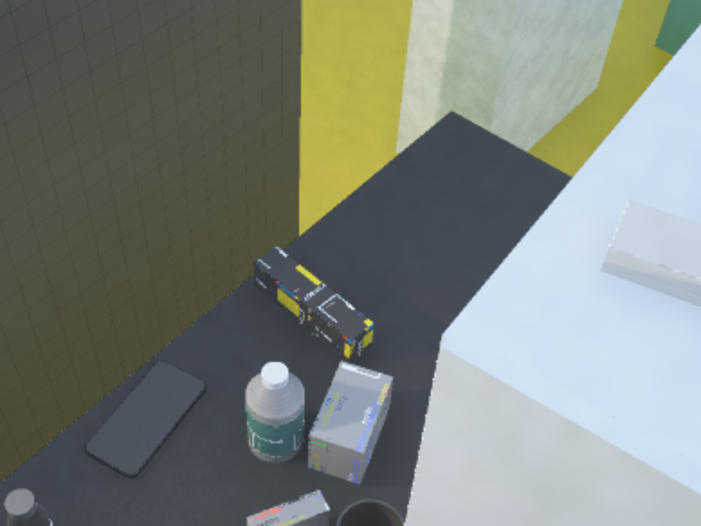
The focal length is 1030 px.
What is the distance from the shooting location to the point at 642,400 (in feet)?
1.788

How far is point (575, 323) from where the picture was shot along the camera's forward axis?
57.8 centimetres

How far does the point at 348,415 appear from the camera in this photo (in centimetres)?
119.5

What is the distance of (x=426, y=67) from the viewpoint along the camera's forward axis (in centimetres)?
237.3

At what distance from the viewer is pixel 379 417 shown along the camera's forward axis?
1.211 meters

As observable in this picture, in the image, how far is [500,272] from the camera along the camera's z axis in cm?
60.0

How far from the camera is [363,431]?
46.51 inches

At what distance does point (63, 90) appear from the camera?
1430mm

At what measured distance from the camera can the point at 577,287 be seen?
0.595 m
